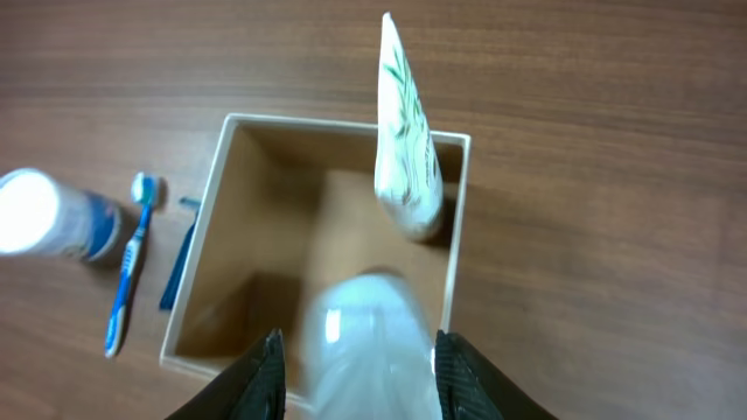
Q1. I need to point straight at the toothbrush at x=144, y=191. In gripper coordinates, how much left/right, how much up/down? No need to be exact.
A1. It's 24 cm left and 8 cm down in the gripper's frame.

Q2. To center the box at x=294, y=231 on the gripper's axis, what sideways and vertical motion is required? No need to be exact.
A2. The sideways and vertical offset from the gripper's axis to the box at x=294, y=231 is 7 cm left and 10 cm down.

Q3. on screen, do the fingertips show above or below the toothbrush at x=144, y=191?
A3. In the picture, the fingertips are below the toothbrush at x=144, y=191.

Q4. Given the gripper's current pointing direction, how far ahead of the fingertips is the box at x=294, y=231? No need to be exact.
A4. Close to 25 cm.

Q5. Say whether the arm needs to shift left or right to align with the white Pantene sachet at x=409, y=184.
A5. Right, no doubt.

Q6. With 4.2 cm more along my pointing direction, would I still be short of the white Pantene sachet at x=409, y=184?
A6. yes

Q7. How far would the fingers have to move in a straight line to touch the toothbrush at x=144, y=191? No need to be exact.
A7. Approximately 39 cm.

